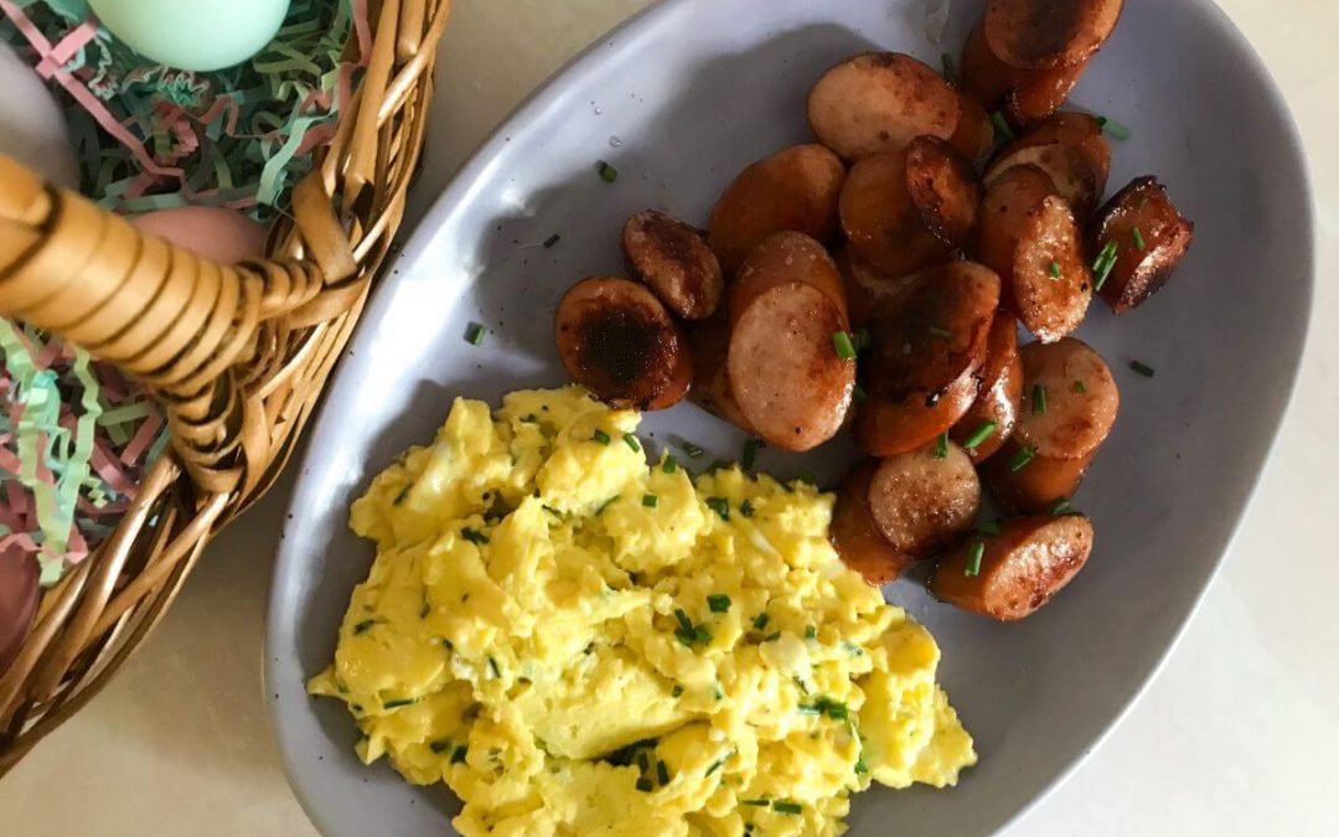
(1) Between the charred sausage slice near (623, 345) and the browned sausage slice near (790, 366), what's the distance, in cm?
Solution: About 3.5 cm, straight-line.
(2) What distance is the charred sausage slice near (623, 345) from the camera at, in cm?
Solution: The charred sausage slice near (623, 345) sits about 30.1 cm away.
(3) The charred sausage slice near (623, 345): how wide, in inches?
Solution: My estimate is 0.9 in.
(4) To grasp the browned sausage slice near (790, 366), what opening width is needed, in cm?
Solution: Around 2.6 cm, I'd say.
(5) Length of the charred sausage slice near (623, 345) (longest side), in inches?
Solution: I make the charred sausage slice near (623, 345) about 1.3 in.
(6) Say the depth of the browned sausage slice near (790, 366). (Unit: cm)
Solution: Maybe 30.1 cm.
